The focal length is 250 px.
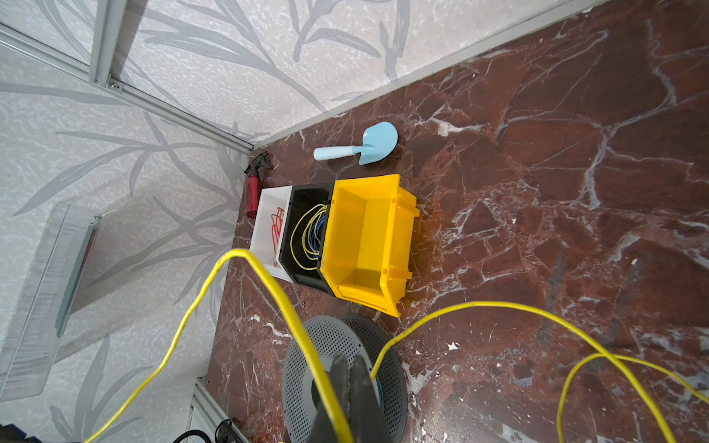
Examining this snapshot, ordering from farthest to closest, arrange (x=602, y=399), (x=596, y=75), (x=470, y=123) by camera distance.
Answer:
(x=470, y=123), (x=596, y=75), (x=602, y=399)

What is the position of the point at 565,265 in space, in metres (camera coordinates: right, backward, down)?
(0.234, -0.264, 0.042)

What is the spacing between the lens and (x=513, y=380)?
27.4 cm

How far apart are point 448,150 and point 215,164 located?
0.749 m

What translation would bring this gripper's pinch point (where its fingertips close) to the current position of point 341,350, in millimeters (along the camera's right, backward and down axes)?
(-4, -258, 118)

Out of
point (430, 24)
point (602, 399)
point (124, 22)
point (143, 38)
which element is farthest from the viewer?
point (143, 38)

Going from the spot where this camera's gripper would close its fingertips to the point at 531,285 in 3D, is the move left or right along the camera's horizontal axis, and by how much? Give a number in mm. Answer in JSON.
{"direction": "right", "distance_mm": 211}

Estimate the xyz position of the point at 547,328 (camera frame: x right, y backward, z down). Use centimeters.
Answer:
(21.5, -26.4, 10.4)

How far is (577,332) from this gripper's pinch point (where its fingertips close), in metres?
0.279

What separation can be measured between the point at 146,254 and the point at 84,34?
1.586 ft

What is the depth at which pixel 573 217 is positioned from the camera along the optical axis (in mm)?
268

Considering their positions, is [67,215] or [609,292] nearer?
[609,292]

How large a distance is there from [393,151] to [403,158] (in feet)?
0.094

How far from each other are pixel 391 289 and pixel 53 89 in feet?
2.821

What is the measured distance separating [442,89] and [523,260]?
0.275 m

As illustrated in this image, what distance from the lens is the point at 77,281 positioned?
52.8 centimetres

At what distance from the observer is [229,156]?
0.865 metres

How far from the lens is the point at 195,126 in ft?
2.522

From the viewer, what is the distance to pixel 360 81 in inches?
20.59

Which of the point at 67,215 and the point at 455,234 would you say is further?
the point at 67,215

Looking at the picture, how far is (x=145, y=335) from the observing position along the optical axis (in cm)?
69.9

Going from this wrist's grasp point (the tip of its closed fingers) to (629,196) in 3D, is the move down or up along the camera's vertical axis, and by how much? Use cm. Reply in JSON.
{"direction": "up", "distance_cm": 7.5}

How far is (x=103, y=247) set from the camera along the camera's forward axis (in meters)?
0.637

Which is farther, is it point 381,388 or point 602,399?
point 381,388

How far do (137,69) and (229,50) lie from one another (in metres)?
0.275

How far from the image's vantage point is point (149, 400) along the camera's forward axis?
0.705m

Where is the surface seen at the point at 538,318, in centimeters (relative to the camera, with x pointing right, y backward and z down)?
(21.0, -27.0, 9.7)
